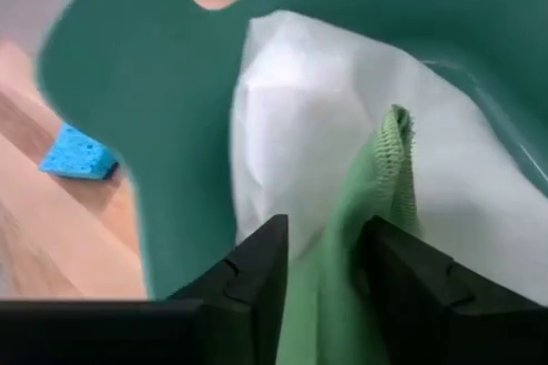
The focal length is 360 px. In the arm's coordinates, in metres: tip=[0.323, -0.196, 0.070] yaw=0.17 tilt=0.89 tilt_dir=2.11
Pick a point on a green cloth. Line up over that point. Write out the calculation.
Green cloth: pixel (331, 337)
Spot straight below the gripper: (379, 271)
Offset right in the image ≈ 0.000 m
Offset up in the image ≈ -0.030 m
Image right, in the arm's axes = (cos(yaw), sin(yaw)) = (cos(0.17), sin(0.17)) = (0.986, 0.169)
Image up, in the arm's axes = (-sin(yaw), cos(yaw)) = (-0.169, 0.986)
Move = offset right × image right + offset up × image up = 0.000 × (0.986, 0.169) + (-0.030) × (-0.169, 0.986) = (0.005, -0.030) m
Goal = tip + move = (0.323, -0.196) + (0.005, -0.030) = (0.328, -0.226) m
Length of the move = √(0.005² + (-0.030)²) = 0.030 m
Lined up already (within 0.02 m)? 0.030 ≥ 0.02, so no
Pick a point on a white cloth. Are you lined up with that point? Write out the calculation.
White cloth: pixel (326, 78)
Spot straight below the gripper: (379, 271)
Offset right in the image ≈ 0.001 m
Offset up in the image ≈ 0.059 m
Image right, in the arm's axes = (cos(yaw), sin(yaw)) = (cos(0.17), sin(0.17)) = (0.986, 0.169)
Image up, in the arm's axes = (-sin(yaw), cos(yaw)) = (-0.169, 0.986)
Move = offset right × image right + offset up × image up = 0.001 × (0.986, 0.169) + 0.059 × (-0.169, 0.986) = (-0.009, 0.058) m
Goal = tip + move = (0.323, -0.196) + (-0.009, 0.058) = (0.314, -0.138) m
Length of the move = √((-0.009)² + 0.058²) = 0.059 m
Lined up (within 0.02 m)? 0.059 ≥ 0.02, so no
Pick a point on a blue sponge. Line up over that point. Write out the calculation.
Blue sponge: pixel (79, 159)
Spot straight below the gripper: (379, 271)
Offset right in the image ≈ -0.211 m
Offset up in the image ≈ 0.091 m
Image right, in the arm's axes = (cos(yaw), sin(yaw)) = (cos(0.17), sin(0.17)) = (0.986, 0.169)
Image up, in the arm's axes = (-sin(yaw), cos(yaw)) = (-0.169, 0.986)
Move = offset right × image right + offset up × image up = -0.211 × (0.986, 0.169) + 0.091 × (-0.169, 0.986) = (-0.223, 0.054) m
Goal = tip + move = (0.323, -0.196) + (-0.223, 0.054) = (0.100, -0.142) m
Length of the move = √((-0.223)² + 0.054²) = 0.229 m
Lined up already (within 0.02 m)? 0.229 ≥ 0.02, so no
